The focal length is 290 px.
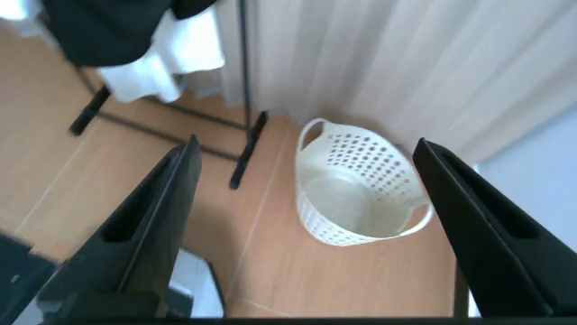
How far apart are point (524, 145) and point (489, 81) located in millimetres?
272

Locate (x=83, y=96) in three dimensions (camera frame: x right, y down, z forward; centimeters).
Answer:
(-91.7, -29.9, 129.8)

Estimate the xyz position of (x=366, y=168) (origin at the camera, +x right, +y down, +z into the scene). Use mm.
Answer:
(324, 24, 1176)

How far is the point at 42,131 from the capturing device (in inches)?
47.82

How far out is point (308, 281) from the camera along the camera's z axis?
3.636 feet

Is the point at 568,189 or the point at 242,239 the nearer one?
the point at 568,189

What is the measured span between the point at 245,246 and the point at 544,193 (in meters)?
0.963

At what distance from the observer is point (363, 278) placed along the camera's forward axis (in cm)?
113.5

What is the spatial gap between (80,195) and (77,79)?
57.1 centimetres

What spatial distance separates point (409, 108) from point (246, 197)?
73.4 cm

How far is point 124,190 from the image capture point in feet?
3.784

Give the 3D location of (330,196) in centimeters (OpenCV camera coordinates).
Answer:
(18.2, 14.0, 120.0)

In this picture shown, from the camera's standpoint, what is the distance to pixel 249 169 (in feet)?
4.078

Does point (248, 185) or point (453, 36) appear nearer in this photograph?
point (453, 36)

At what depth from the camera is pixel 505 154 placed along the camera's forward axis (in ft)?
3.420

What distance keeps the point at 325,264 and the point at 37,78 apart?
151.9 cm

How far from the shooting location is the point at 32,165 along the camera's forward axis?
1.153m

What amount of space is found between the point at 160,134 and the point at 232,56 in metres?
0.450

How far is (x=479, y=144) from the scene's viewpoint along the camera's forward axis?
1.146 metres

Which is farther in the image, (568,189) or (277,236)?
(277,236)

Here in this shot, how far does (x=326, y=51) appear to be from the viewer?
1.017 meters
